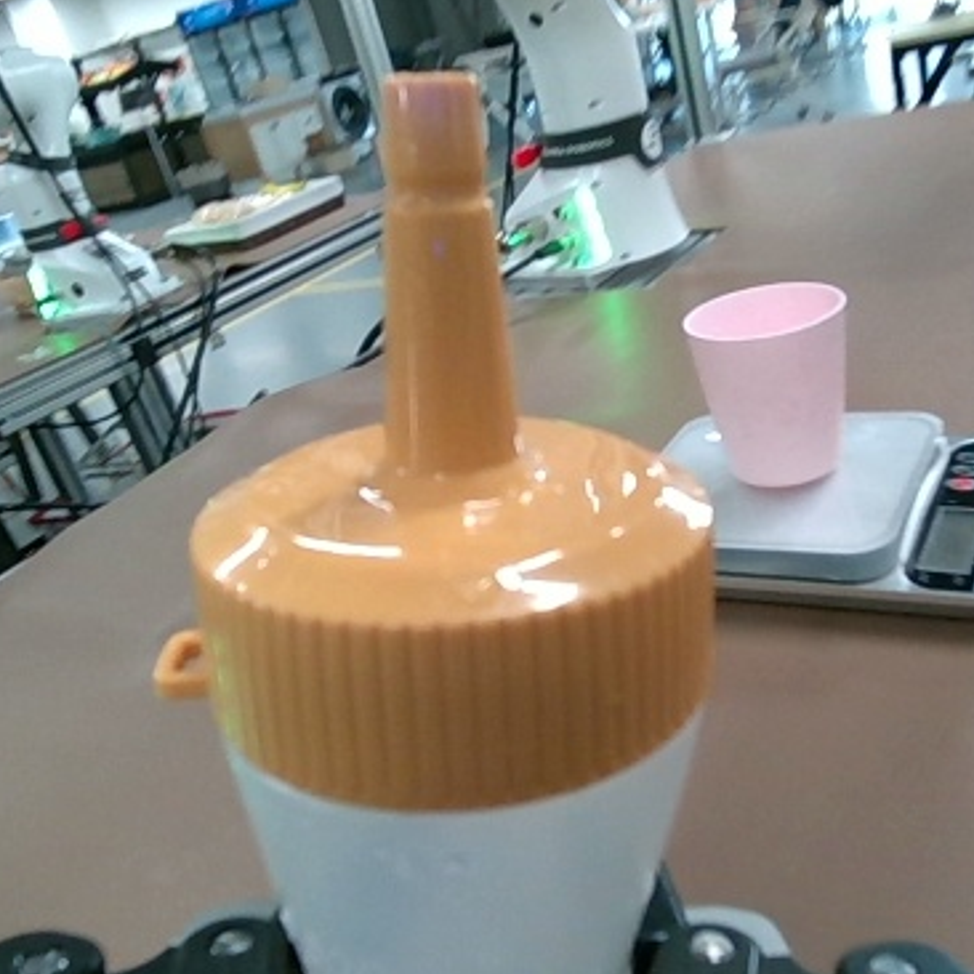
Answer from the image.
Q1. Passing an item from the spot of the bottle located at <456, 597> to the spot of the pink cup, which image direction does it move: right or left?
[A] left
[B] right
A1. B

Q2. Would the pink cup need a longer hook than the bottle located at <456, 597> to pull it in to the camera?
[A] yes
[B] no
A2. A

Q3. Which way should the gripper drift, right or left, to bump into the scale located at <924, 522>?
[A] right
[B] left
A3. A

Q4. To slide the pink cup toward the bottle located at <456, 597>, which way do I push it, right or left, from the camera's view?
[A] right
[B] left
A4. B

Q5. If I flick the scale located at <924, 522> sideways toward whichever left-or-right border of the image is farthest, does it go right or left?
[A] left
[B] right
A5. A

